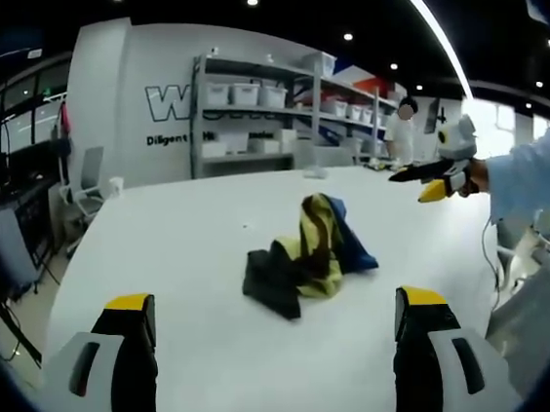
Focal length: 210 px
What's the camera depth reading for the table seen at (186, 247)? 0.43m.
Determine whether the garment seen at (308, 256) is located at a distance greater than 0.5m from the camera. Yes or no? No.
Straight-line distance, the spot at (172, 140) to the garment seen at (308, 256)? 2.54m.
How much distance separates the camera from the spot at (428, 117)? 1.69m.
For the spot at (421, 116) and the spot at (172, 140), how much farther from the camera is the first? 1.92m.
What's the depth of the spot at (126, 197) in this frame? 0.72m.
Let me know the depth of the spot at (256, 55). 2.42m.
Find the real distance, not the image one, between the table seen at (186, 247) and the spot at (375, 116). 3.83m.
